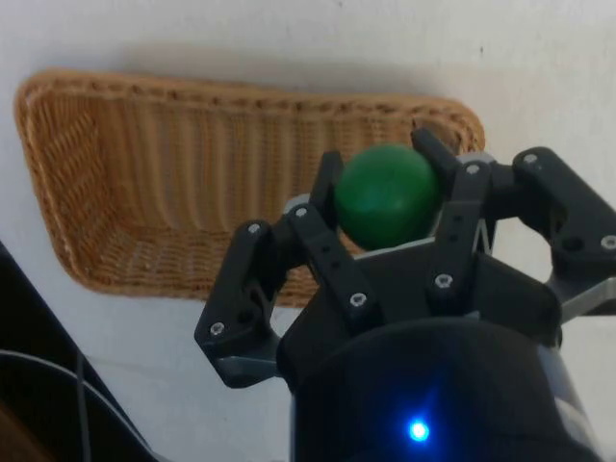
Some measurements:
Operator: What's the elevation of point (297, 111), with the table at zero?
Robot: 5.4 cm
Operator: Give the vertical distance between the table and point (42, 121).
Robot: 5.4 cm
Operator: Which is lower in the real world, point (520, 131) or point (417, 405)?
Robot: point (520, 131)
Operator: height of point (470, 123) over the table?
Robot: 5.2 cm
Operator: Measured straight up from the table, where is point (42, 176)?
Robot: 5.9 cm
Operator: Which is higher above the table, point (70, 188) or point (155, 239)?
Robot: point (70, 188)
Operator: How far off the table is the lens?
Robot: 36.8 cm
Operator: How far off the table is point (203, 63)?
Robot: 0.0 cm
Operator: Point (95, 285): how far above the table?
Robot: 6.3 cm
